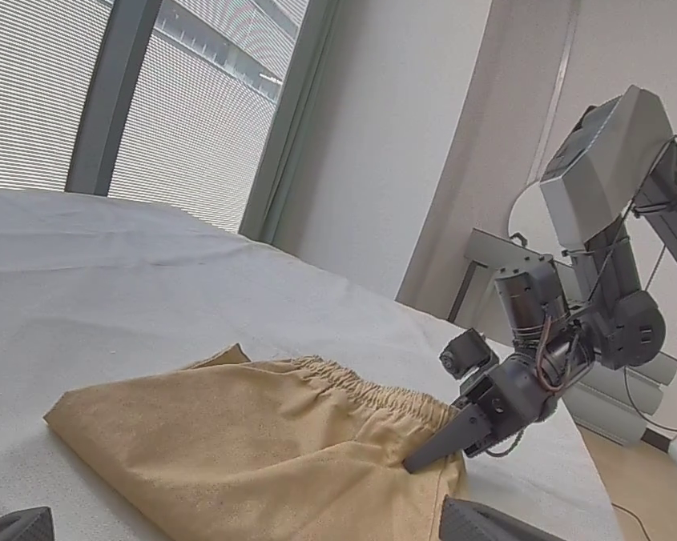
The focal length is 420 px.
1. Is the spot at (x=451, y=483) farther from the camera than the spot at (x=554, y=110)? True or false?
False
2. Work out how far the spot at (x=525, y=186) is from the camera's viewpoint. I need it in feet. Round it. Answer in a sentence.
The spot at (x=525, y=186) sits 8 feet from the camera.
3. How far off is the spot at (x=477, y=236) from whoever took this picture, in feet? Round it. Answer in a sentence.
The estimated depth of the spot at (x=477, y=236) from the camera is 8 feet.
